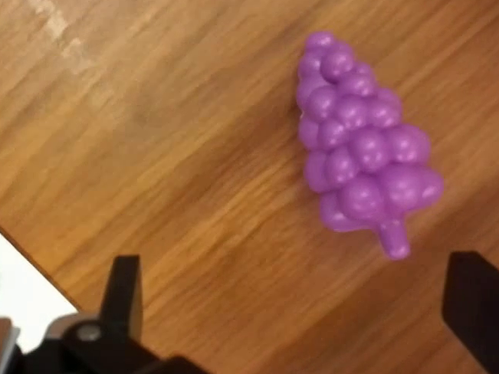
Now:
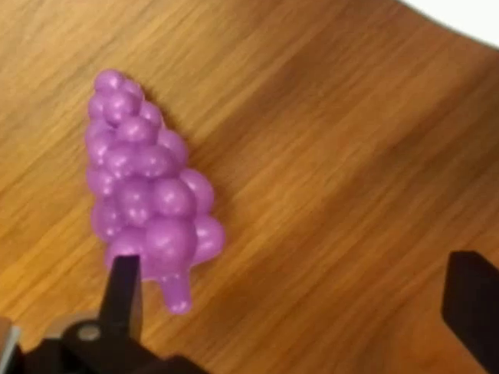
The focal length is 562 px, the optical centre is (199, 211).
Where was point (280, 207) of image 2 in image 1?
[471, 163]
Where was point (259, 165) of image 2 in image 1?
[453, 123]
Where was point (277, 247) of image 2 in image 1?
[465, 202]
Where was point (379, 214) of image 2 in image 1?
out of view
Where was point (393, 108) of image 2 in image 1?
out of view
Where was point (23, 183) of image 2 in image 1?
[222, 141]
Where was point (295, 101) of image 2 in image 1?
[492, 62]
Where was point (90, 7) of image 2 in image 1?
out of view
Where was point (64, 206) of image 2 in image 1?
[260, 163]
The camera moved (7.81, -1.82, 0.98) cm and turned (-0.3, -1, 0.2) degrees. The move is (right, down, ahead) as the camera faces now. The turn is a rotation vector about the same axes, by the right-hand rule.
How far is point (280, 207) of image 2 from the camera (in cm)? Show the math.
Same point in image 1: (471, 163)
Lens distortion: small
With the camera's turn undone = (471, 163) rotated by (0.3, 1, -0.2) degrees = (483, 159)
Parallax in x = 483 - 280 = 203 px
Pixels from centre = 483 - 199 = 284 px
Depth = (focal length * move right - pixels from centre * move ahead) / parallax = (562 * 7.81 - 284 * 0.98) / 203 = (4389.22 - 278.32) / 203 = 4110.9 / 203 = 20.3 cm
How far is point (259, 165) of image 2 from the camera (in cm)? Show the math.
Same point in image 1: (453, 123)
Lens distortion: small
With the camera's turn undone = (453, 123) rotated by (0.3, 1, -0.2) degrees = (465, 118)
Parallax in x = 465 - 259 = 206 px
Pixels from centre = 465 - 199 = 266 px
Depth = (focal length * move right - pixels from centre * move ahead) / parallax = (562 * 7.81 - 266 * 0.98) / 206 = (4389.22 - 260.68) / 206 = 4128.54 / 206 = 20.0 cm
